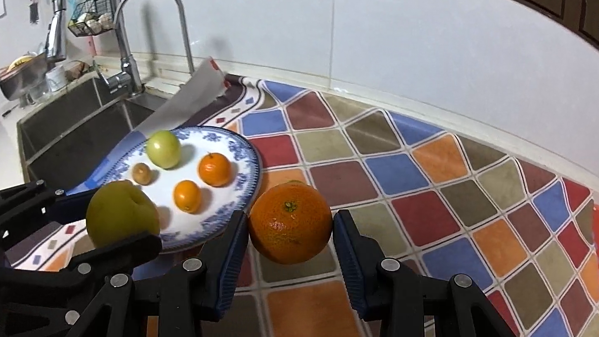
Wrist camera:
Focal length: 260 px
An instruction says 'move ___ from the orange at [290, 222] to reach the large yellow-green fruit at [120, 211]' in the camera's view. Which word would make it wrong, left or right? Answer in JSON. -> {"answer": "right"}
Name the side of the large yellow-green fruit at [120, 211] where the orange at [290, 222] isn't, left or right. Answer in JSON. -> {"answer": "left"}
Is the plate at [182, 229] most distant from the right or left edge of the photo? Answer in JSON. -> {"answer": "right"}
